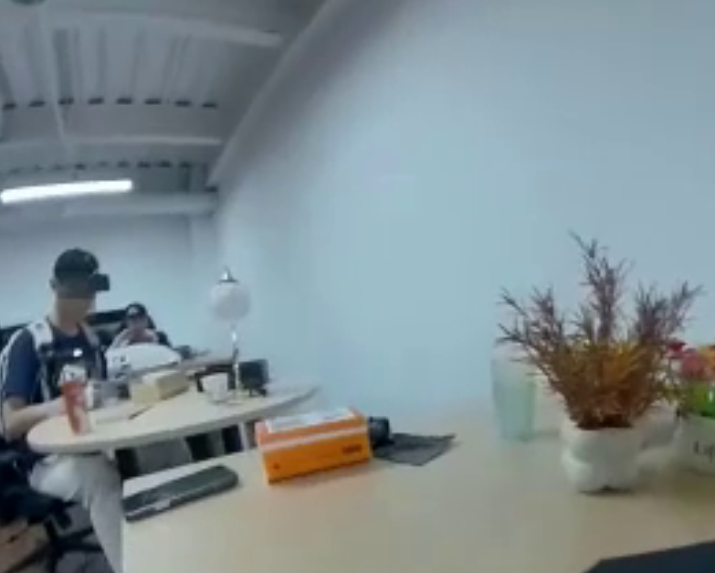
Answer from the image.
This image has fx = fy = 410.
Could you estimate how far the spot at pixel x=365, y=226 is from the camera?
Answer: 2059 millimeters.
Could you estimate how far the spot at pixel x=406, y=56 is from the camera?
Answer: 1810 millimeters.
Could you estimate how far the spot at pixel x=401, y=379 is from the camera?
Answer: 1802 millimeters.
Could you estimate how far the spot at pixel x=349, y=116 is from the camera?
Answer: 2247 millimeters.
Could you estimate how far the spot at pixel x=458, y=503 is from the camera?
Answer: 427 millimeters.
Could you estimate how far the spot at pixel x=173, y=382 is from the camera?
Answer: 1622 millimeters.
